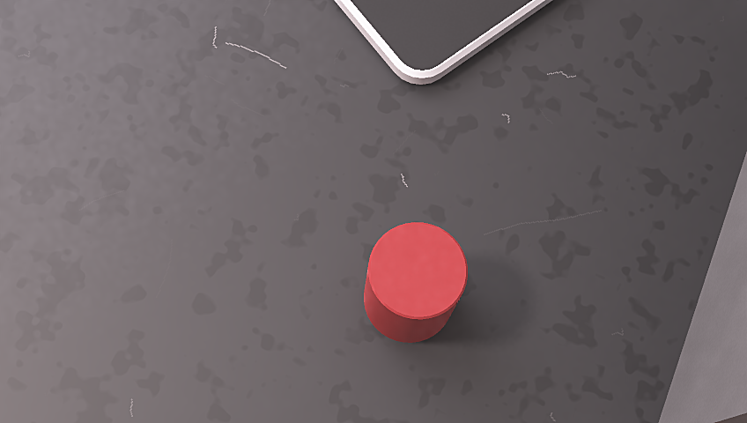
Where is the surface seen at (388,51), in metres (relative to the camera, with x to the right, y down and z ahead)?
(0.005, -0.052, 0.338)

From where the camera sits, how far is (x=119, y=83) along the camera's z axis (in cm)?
33.8

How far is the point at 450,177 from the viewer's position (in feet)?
1.094

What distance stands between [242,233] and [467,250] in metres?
0.071

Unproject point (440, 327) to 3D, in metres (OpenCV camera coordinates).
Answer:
(0.020, 0.035, 0.309)

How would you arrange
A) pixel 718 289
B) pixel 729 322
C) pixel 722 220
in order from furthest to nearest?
1. pixel 722 220
2. pixel 718 289
3. pixel 729 322

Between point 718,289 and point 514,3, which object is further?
point 514,3

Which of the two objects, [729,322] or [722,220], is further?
[722,220]

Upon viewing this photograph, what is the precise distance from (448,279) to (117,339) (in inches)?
4.09

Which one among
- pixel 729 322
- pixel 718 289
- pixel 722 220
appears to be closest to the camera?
pixel 729 322

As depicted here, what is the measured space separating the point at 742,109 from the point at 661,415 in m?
0.107

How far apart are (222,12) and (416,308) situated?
0.130 meters

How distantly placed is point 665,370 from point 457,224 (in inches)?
3.07

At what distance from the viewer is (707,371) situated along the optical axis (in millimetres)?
284

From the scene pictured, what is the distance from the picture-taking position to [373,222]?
1.075 ft

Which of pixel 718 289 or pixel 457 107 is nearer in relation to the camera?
pixel 718 289

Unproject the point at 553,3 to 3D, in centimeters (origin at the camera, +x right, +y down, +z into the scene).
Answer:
(6.2, -7.1, 35.4)

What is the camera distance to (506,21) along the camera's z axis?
0.343 m

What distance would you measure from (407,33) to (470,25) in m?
0.021

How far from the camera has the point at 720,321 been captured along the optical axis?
292 millimetres

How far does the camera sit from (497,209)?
1.085 feet

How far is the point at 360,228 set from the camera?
327 millimetres

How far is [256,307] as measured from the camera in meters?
0.318
